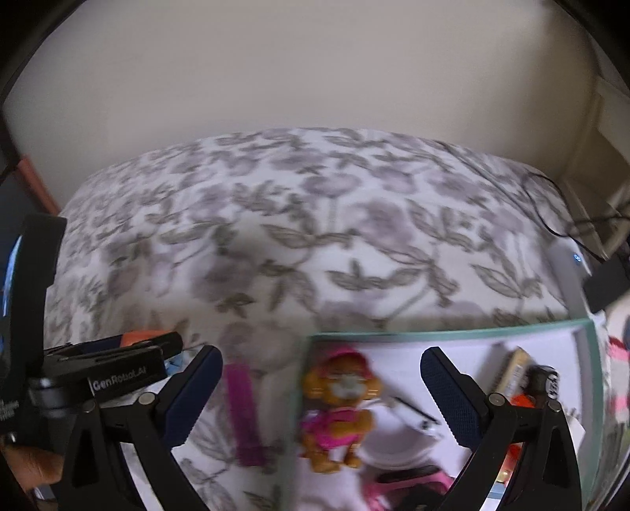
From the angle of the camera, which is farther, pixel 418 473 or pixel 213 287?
pixel 213 287

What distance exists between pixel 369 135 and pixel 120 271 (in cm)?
40.6

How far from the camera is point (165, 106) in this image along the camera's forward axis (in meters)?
0.339

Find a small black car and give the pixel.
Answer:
(545, 381)

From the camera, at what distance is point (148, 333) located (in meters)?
0.169

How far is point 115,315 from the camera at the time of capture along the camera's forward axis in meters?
0.202

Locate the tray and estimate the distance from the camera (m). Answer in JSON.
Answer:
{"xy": [445, 335], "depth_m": 0.142}

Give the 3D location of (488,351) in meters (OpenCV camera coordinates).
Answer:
(0.135, 0.059, 0.153)

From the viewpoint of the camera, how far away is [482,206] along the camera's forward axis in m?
0.233

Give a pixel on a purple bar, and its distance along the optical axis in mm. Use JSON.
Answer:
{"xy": [244, 413], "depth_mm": 145}

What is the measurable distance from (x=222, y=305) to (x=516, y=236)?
31.9 centimetres

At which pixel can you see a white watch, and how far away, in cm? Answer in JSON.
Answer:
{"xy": [412, 422], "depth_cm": 11.2}

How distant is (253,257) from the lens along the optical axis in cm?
22.1

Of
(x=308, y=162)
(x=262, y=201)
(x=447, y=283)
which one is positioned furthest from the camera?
(x=308, y=162)

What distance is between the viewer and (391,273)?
200 millimetres

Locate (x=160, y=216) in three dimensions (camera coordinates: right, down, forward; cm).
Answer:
(-21.7, -8.3, 27.4)

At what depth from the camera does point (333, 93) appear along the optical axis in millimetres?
306

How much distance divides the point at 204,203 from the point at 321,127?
0.757 ft

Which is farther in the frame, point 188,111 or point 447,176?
point 188,111

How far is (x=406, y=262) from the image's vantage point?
204mm

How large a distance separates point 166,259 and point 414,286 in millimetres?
255
